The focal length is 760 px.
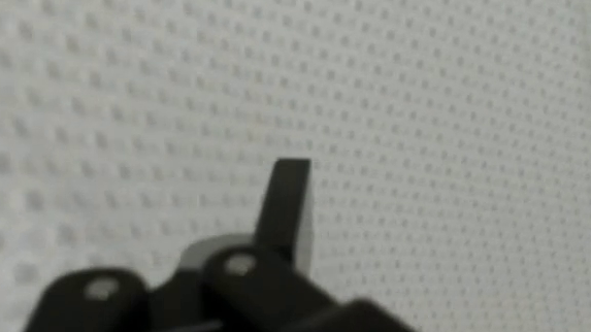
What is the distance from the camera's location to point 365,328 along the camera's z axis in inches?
3.66

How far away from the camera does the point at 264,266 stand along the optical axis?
0.115 meters

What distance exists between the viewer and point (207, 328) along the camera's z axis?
0.370ft

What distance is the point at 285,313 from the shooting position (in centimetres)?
10.3

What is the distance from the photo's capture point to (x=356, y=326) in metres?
0.093
